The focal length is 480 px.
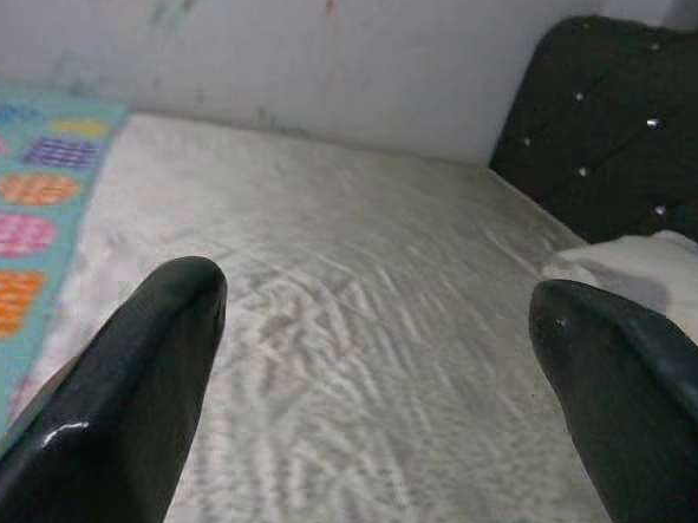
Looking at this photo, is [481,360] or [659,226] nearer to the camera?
[481,360]

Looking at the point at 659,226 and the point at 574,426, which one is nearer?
the point at 574,426

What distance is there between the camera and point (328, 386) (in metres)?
0.613

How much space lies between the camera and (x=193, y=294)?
83mm

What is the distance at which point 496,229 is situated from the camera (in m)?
1.260

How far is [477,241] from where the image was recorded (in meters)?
1.154

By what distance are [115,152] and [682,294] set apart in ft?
3.811

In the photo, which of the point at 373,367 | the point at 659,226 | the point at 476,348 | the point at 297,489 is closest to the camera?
the point at 297,489

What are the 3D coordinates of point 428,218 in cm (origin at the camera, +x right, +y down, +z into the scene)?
(19.6, -10.5, 119.0)

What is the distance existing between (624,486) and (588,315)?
2.6cm

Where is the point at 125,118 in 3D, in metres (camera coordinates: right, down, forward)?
(-0.581, -0.372, 1.247)

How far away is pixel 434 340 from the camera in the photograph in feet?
2.480

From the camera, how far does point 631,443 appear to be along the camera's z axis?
0.230ft

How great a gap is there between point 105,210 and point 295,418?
0.544m

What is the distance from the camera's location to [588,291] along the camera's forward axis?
8.9 cm

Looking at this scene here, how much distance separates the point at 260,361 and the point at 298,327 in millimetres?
94

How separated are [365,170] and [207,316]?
1332mm

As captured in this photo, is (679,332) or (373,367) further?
(373,367)

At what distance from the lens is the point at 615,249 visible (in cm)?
98.9

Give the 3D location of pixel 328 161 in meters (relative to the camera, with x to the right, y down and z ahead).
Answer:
(-0.057, -0.288, 1.380)

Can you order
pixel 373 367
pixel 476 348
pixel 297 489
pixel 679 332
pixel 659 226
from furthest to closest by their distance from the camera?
1. pixel 659 226
2. pixel 476 348
3. pixel 373 367
4. pixel 297 489
5. pixel 679 332

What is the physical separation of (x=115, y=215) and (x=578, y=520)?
82.1 cm

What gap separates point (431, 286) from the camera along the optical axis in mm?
901
